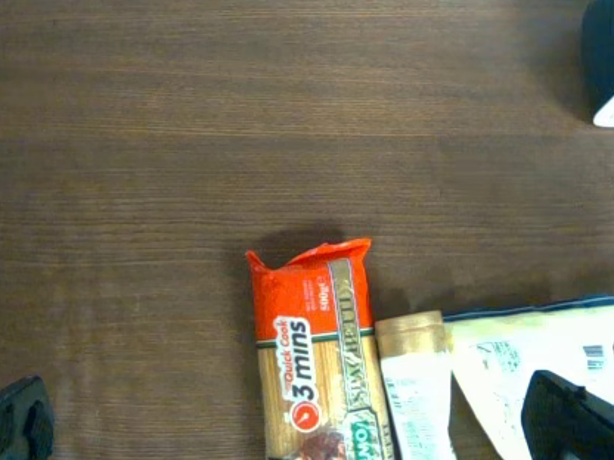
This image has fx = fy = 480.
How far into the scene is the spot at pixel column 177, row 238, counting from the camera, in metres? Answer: I'd say 0.371 metres.
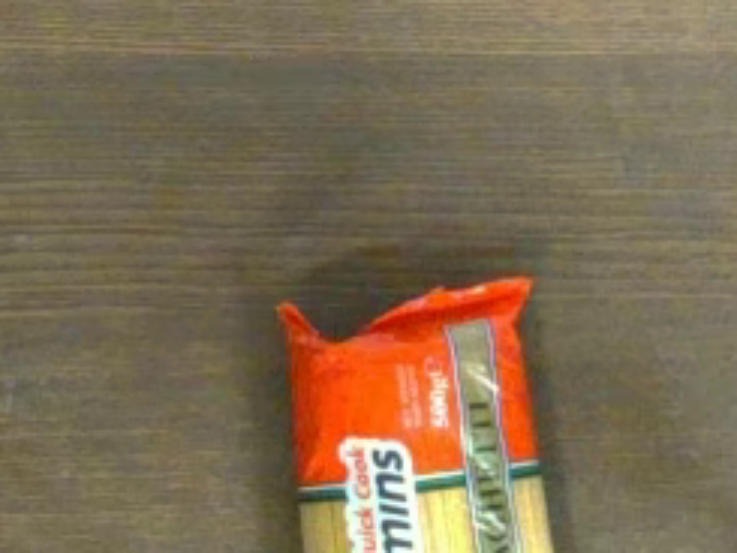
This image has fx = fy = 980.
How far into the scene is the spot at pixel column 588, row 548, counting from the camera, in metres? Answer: I'd say 0.367 metres.
